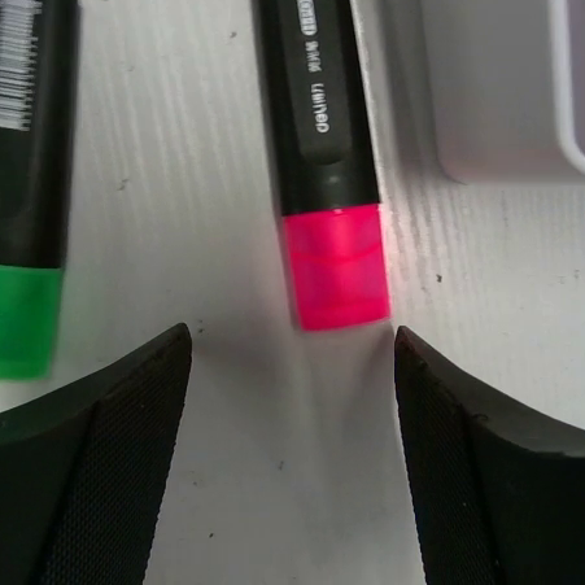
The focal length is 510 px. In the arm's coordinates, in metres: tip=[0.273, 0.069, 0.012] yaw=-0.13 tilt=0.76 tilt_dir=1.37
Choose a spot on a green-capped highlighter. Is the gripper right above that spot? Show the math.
Green-capped highlighter: at (18, 114)
Where the gripper would land: (289, 335)
Offset right in the image ~ -0.070 m
Offset up in the image ~ 0.062 m
Image right, in the arm's axes = (cos(yaw), sin(yaw)) = (cos(-0.13), sin(-0.13)) = (0.992, -0.130)
Image up, in the arm's axes = (-sin(yaw), cos(yaw)) = (0.130, 0.992)
Move = offset right * image right + offset up * image up = -0.070 * (0.992, -0.130) + 0.062 * (0.130, 0.992) = (-0.061, 0.071) m
New position = tip + move = (0.273, 0.069) + (-0.061, 0.071) = (0.212, 0.140) m
Distance to move = sqrt((-0.061)**2 + 0.071**2) = 0.094 m
Lined up (within 0.02 m)? 0.094 >= 0.02, so no
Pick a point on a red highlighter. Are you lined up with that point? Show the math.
Red highlighter: at (330, 199)
Where the gripper would land: (289, 335)
Offset right in the image ~ 0.010 m
Offset up in the image ~ 0.041 m
Image right, in the arm's axes = (cos(yaw), sin(yaw)) = (cos(-0.13), sin(-0.13)) = (0.992, -0.130)
Image up, in the arm's axes = (-sin(yaw), cos(yaw)) = (0.130, 0.992)
Move = offset right * image right + offset up * image up = 0.010 * (0.992, -0.130) + 0.041 * (0.130, 0.992) = (0.015, 0.039) m
New position = tip + move = (0.273, 0.069) + (0.015, 0.039) = (0.288, 0.108) m
Distance to move = sqrt(0.015**2 + 0.039**2) = 0.042 m
Lined up (within 0.02 m)? 0.042 >= 0.02, so no
